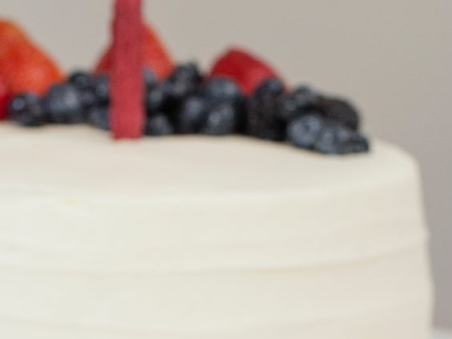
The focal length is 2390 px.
Question: Is it more than 200 cm from the camera to the strawberry located at (150, 55)? Reply YES or NO.
Answer: NO

Question: Depth to the red birthday candle located at (127, 50), please. Tell me briefly.
Answer: Looks like 95.5 cm.

Question: Distance of point (125, 118) from the lens? Tell me briefly.
Answer: Point (125, 118) sits about 96.2 cm away.

Question: Between the strawberry located at (150, 55) and the red birthday candle located at (127, 50), how far is it? Tell me briefly.
Answer: 12.8 cm or so.

